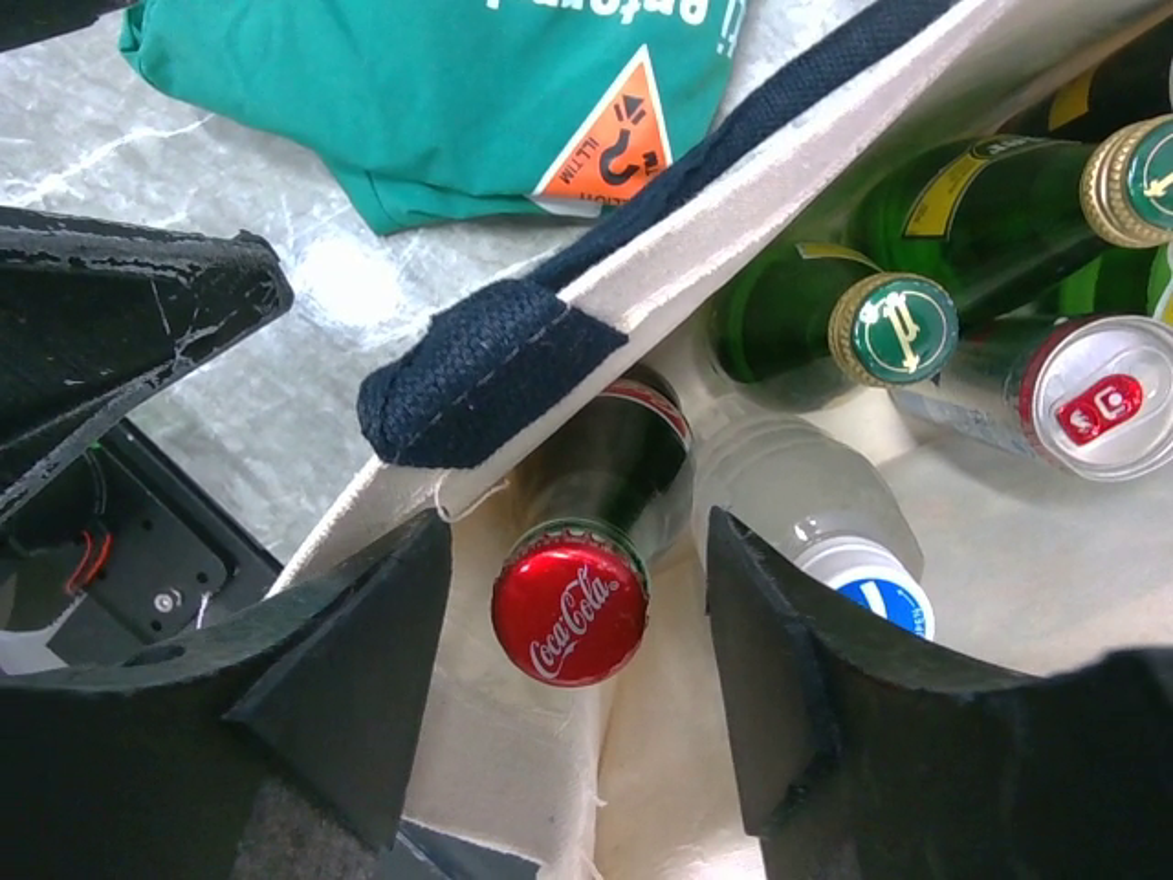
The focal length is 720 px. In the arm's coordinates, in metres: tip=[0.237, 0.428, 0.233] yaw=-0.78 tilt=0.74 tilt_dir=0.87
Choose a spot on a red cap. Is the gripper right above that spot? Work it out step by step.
Red cap: at (569, 591)
Going straight down, the gripper lands at: (574, 525)
Error right in the picture ≈ 0.002 m
Error up in the picture ≈ -0.004 m
Picture right, in the arm's axes = (cos(yaw), sin(yaw)) = (cos(-0.78), sin(-0.78)) = (0.711, -0.703)
Picture up, in the arm's axes = (-sin(yaw), cos(yaw)) = (0.703, 0.711)
Move = error right × picture right + error up × picture up = 0.002 × (0.711, -0.703) + (-0.004) × (0.703, 0.711) = (-0.001, -0.004) m
Goal = tip + move = (0.237, 0.428) + (-0.001, -0.004) = (0.236, 0.424) m
Distance to move = √((-0.001)² + (-0.004)²) = 0.004 m
Lined up (within 0.02 m)? 0.004 < 0.02, so yes
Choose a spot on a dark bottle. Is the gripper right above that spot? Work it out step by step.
Dark bottle: at (605, 490)
Going straight down, the gripper lands at: (574, 525)
Error right in the picture ≈ 0.006 m
Error up in the picture ≈ 0.006 m
Picture right, in the arm's axes = (cos(yaw), sin(yaw)) = (cos(-0.78), sin(-0.78)) = (0.711, -0.703)
Picture up, in the arm's axes = (-sin(yaw), cos(yaw)) = (0.703, 0.711)
Move = error right × picture right + error up × picture up = 0.006 × (0.711, -0.703) + 0.006 × (0.703, 0.711) = (0.008, 0.000) m
Goal = tip + move = (0.237, 0.428) + (0.008, 0.000) = (0.245, 0.428) m
Distance to move = √(0.008² + 0.000²) = 0.008 m
Lined up (within 0.02 m)? 0.008 < 0.02, so yes
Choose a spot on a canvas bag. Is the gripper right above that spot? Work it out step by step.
Canvas bag: at (569, 780)
Going straight down, the gripper lands at: (574, 525)
Error right in the picture ≈ 0.001 m
Error up in the picture ≈ -0.045 m
Picture right, in the arm's axes = (cos(yaw), sin(yaw)) = (cos(-0.78), sin(-0.78)) = (0.711, -0.703)
Picture up, in the arm's axes = (-sin(yaw), cos(yaw)) = (0.703, 0.711)
Move = error right × picture right + error up × picture up = 0.001 × (0.711, -0.703) + (-0.045) × (0.703, 0.711) = (-0.031, -0.033) m
Goal = tip + move = (0.237, 0.428) + (-0.031, -0.033) = (0.206, 0.395) m
Distance to move = √((-0.031)² + (-0.033)²) = 0.045 m
Lined up (within 0.02 m)? 0.045 ≥ 0.02, so no
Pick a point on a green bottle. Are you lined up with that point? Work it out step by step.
Green bottle: at (999, 215)
Going straight down, the gripper lands at: (574, 525)
Error right in the picture ≈ 0.118 m
Error up in the picture ≈ 0.075 m
Picture right, in the arm's axes = (cos(yaw), sin(yaw)) = (cos(-0.78), sin(-0.78)) = (0.711, -0.703)
Picture up, in the arm's axes = (-sin(yaw), cos(yaw)) = (0.703, 0.711)
Move = error right × picture right + error up × picture up = 0.118 × (0.711, -0.703) + 0.075 × (0.703, 0.711) = (0.137, -0.030) m
Goal = tip + move = (0.237, 0.428) + (0.137, -0.030) = (0.374, 0.398) m
Distance to move = √(0.137² + (-0.030)²) = 0.140 m
Lined up (within 0.02 m)? 0.140 ≥ 0.02, so no
